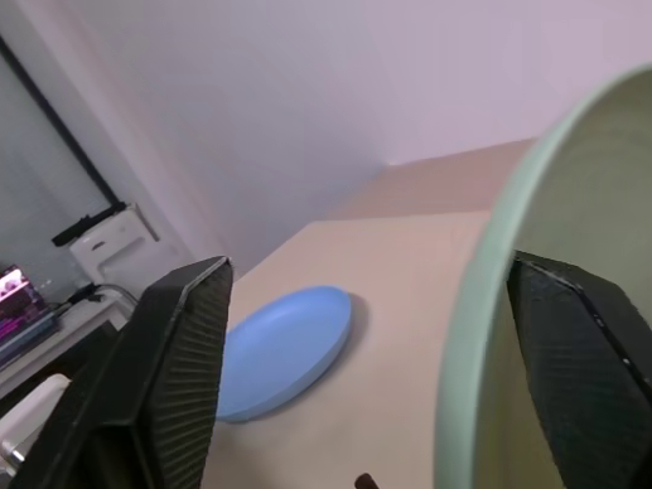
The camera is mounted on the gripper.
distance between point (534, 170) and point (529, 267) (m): 0.021
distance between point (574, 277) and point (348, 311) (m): 0.424
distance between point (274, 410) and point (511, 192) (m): 0.397
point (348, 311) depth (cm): 49.8
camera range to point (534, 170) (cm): 9.6
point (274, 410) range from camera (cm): 45.1
